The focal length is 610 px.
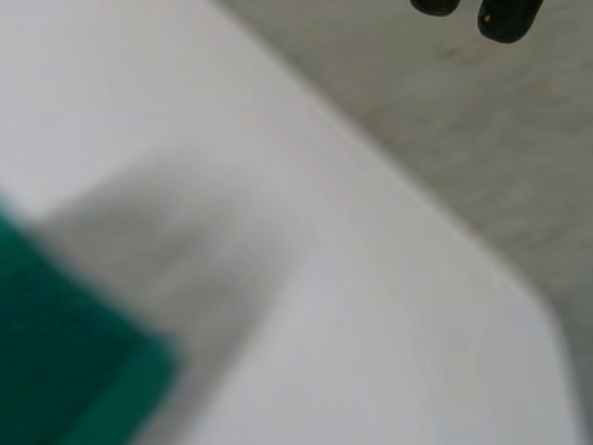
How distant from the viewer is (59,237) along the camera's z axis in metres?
0.246

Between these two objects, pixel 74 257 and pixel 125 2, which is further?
pixel 125 2

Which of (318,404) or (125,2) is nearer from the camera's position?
(318,404)

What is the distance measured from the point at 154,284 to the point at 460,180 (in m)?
0.390

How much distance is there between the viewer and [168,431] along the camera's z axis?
22.3cm

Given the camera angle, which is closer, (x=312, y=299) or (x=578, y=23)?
(x=312, y=299)

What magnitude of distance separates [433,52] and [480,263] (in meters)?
0.193

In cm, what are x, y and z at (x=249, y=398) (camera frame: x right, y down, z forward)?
(-2.0, 7.2, 25.5)

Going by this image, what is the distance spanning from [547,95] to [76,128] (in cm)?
41.1

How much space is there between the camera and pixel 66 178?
26.5 centimetres

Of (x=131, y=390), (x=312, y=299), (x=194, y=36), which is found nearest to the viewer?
(x=131, y=390)

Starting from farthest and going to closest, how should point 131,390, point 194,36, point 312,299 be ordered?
point 194,36
point 312,299
point 131,390

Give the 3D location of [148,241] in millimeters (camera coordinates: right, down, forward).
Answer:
(-69, 9, 278)

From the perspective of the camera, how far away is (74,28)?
1.139ft

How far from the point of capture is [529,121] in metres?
0.544

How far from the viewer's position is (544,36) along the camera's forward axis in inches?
20.17

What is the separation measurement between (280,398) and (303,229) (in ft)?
0.424

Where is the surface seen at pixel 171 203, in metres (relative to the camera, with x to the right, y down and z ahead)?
(-0.063, -0.010, 0.302)

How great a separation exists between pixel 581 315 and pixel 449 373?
296 mm

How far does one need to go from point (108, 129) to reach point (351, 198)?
0.687 ft

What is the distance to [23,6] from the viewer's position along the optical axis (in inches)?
12.79

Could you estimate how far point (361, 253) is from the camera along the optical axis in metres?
0.403

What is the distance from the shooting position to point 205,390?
0.801 feet
